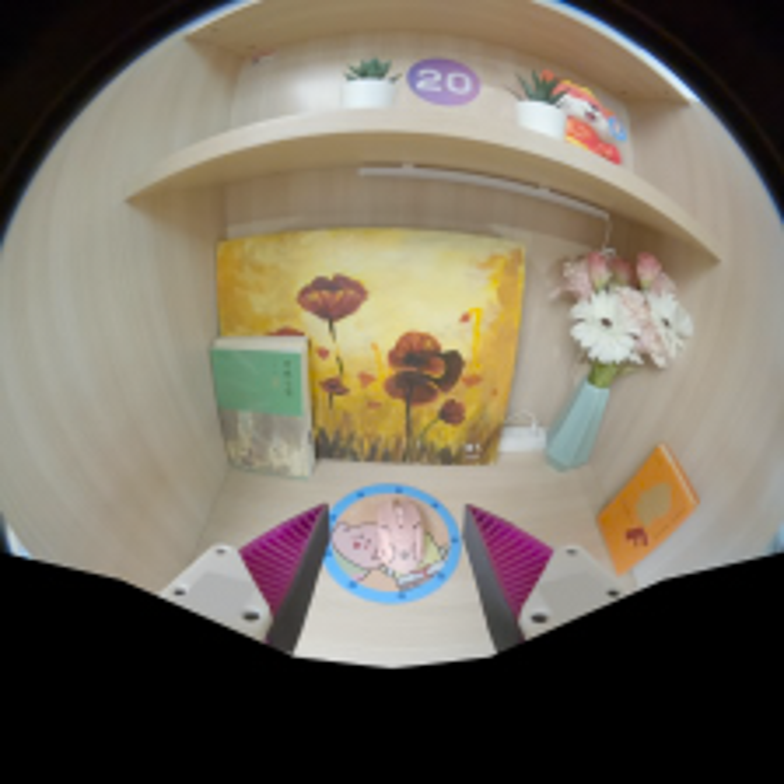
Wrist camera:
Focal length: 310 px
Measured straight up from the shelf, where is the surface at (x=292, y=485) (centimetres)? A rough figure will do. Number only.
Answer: 0
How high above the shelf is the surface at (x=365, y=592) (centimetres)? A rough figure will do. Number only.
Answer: 0
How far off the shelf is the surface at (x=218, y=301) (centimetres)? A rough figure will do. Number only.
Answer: 29
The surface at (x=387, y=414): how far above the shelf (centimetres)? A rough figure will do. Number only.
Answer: 11
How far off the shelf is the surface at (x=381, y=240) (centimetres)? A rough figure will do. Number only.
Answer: 38
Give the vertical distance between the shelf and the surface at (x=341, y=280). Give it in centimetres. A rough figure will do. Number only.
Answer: 32
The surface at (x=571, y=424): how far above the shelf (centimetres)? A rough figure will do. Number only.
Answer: 12
